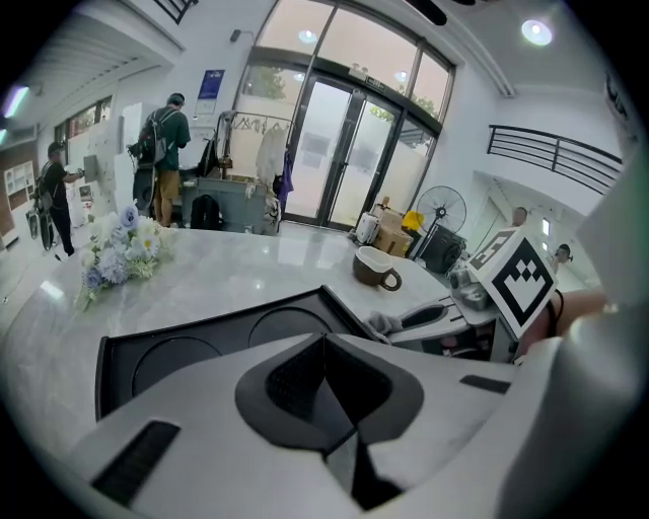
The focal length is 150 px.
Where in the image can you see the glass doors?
(320, 144)

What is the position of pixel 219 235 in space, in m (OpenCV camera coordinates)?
(-0.280, -0.066, 0.371)

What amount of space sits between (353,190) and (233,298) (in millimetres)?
2749

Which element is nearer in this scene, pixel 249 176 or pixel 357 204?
pixel 249 176

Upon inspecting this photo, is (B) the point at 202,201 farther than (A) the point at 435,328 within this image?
Yes

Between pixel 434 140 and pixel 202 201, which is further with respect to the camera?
pixel 434 140

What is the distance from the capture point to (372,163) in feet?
7.650

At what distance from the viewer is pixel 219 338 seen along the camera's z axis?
11.2 cm

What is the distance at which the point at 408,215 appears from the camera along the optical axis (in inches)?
104.33

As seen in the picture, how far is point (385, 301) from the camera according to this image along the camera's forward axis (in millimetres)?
330

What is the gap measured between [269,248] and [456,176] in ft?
10.786

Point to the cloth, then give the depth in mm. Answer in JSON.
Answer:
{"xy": [384, 325], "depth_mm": 158}

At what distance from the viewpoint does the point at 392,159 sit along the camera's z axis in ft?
7.652

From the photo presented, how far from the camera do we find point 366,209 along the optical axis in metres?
2.772

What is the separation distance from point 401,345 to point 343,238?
260.5 cm

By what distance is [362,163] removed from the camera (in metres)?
2.310

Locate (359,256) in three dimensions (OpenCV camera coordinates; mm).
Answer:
(87, -7, 356)

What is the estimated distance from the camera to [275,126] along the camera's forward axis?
1.587 metres

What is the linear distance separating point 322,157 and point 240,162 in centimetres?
126.1
